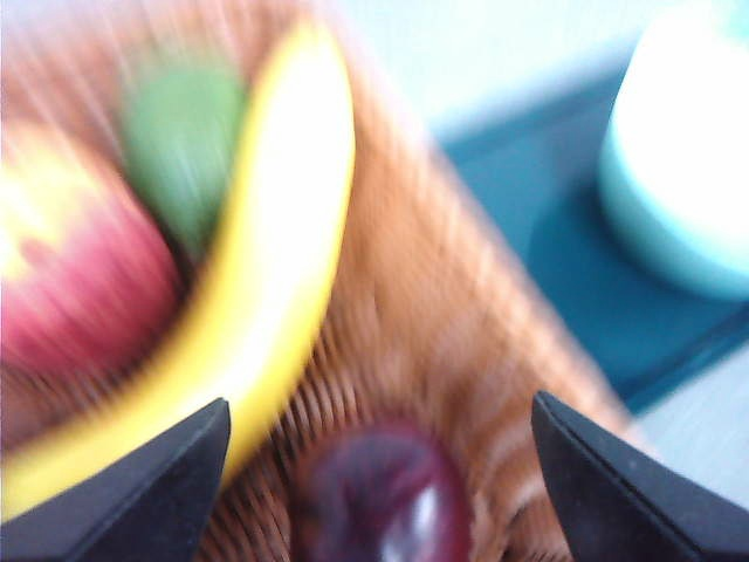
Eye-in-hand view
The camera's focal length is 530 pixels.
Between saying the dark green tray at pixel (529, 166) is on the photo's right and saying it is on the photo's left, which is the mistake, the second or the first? the second
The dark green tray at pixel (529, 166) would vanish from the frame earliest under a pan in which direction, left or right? left
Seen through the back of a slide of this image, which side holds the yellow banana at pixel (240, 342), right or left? right
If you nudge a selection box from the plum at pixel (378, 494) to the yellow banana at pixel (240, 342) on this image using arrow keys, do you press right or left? left
